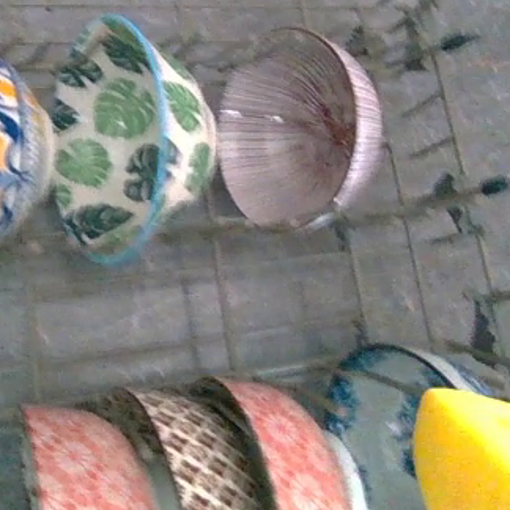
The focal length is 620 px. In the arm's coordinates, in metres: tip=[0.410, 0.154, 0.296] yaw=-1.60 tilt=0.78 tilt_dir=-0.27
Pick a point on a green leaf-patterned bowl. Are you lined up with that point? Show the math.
Green leaf-patterned bowl: pixel (133, 121)
Going straight down, the gripper lands at: (67, 390)
Gap right in the image ≈ 0.028 m
Gap up in the image ≈ 0.147 m
Image right, in the arm's axes = (cos(yaw), sin(yaw)) = (cos(-1.60), sin(-1.60)) = (-0.029, -1.000)
Image up, in the arm's axes = (-sin(yaw), cos(yaw)) = (1.000, -0.029)
Move = gap right × image right + gap up × image up = 0.028 × (-0.029, -1.000) + 0.147 × (1.000, -0.029) = (0.146, -0.032) m
Goal = tip + move = (0.410, 0.154) + (0.146, -0.032) = (0.556, 0.122) m
Distance to move = √(0.146² + (-0.032)²) = 0.149 m
Lined up (within 0.02 m)? 0.149 ≥ 0.02, so no
